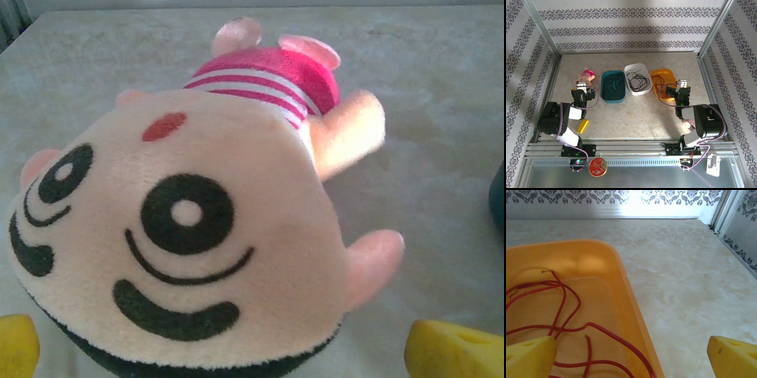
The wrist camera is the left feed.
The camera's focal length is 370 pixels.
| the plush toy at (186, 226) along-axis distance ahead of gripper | 1.1 centimeters |
